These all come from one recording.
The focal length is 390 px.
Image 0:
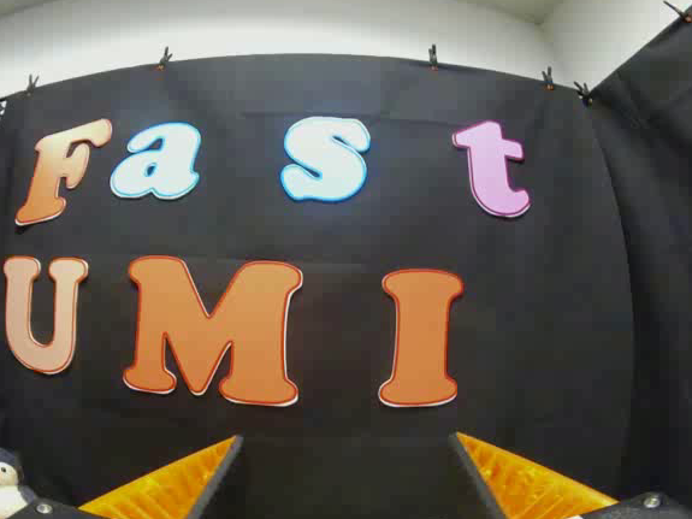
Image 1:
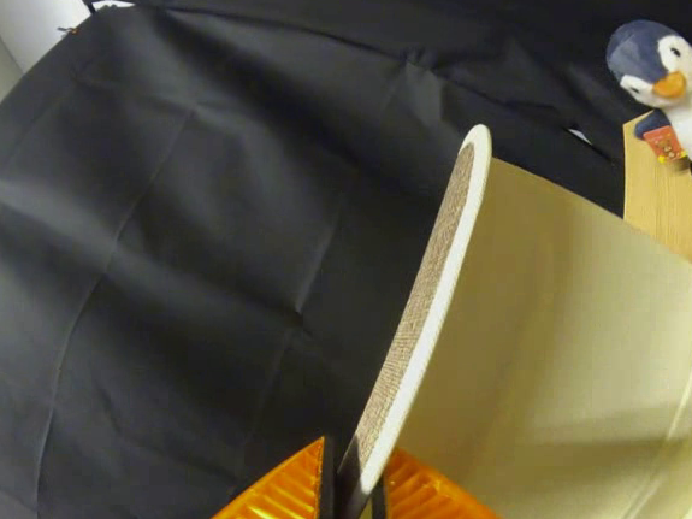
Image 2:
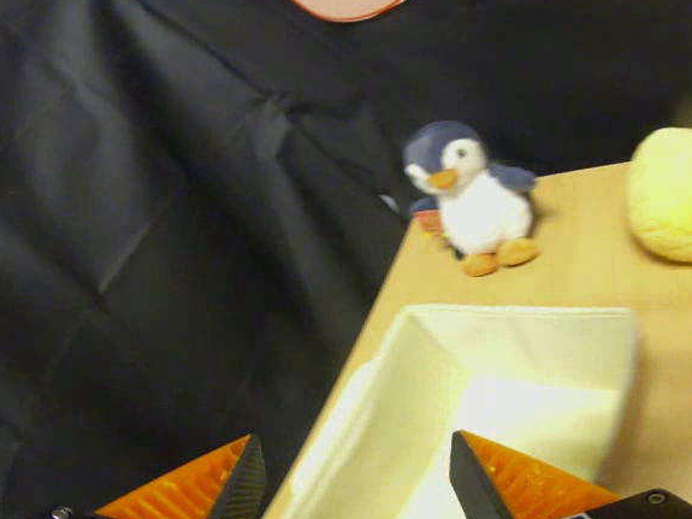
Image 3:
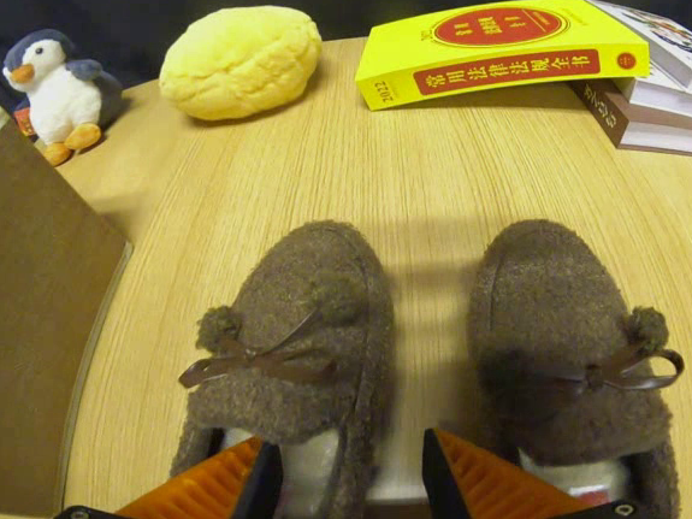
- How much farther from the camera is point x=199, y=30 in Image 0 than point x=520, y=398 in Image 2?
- 1088 mm
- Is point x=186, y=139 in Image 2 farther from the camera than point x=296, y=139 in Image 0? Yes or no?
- No
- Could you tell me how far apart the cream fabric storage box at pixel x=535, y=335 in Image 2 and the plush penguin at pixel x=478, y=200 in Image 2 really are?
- About 257 mm
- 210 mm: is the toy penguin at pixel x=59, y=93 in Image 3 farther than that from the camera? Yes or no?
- Yes
